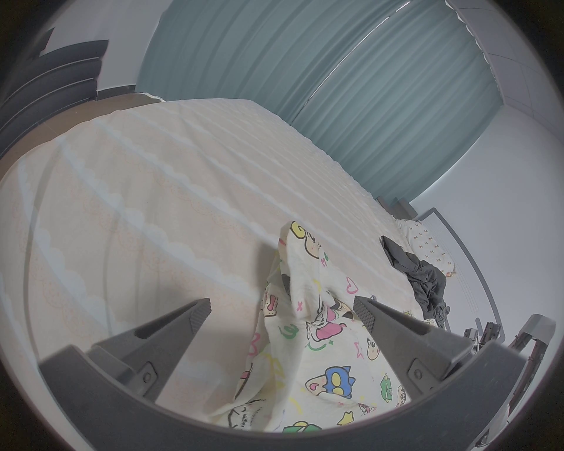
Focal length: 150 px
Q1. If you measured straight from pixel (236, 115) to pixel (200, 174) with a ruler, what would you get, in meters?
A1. Around 0.416 m, point to point.

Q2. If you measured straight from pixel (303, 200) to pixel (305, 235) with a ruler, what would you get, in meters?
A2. Around 0.204 m, point to point.

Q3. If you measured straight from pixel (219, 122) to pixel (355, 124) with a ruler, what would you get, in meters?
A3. Around 1.261 m, point to point.

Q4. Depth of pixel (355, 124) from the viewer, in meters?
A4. Pixel (355, 124) sits about 1.088 m away.

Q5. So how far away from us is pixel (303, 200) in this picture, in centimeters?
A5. 32.3 cm, roughly.

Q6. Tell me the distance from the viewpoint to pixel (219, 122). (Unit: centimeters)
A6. I'd estimate 33.7 cm.

